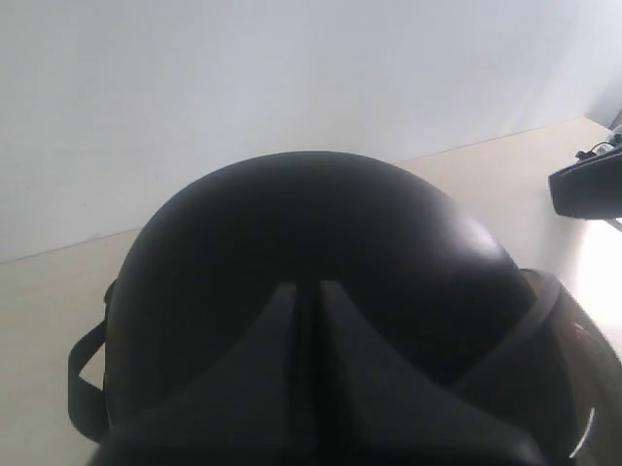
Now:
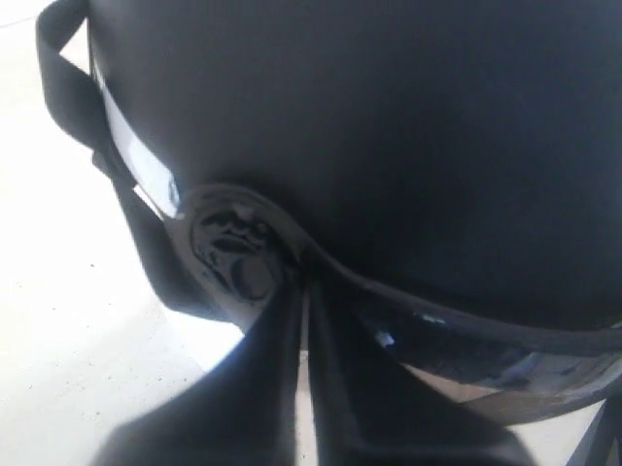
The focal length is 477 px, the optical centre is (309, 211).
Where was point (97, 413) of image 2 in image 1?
out of view
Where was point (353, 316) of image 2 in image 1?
on the gripper
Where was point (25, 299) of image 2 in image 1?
out of view
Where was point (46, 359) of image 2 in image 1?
out of view
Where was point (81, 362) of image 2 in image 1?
out of view
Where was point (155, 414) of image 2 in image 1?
on the gripper
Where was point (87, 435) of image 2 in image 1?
out of view
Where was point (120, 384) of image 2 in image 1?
out of view
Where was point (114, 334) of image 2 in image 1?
out of view
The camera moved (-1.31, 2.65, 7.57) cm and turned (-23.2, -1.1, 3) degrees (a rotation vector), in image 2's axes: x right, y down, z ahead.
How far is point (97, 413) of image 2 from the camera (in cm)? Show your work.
Match in image 1: out of view, so can't triangulate
Depth ~ 37.1 cm
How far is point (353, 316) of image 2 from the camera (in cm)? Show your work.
Match in image 1: it moves with the camera, so can't triangulate
Depth ~ 9.6 cm
